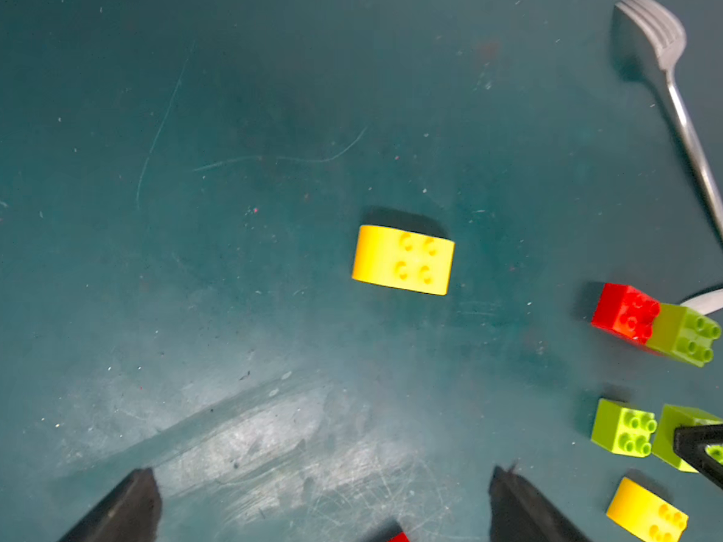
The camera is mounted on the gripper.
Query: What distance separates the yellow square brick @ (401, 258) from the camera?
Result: About 0.243 metres.
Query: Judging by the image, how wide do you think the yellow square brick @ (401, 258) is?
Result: About 0.031 metres.
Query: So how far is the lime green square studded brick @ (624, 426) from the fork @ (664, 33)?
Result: About 0.262 metres.
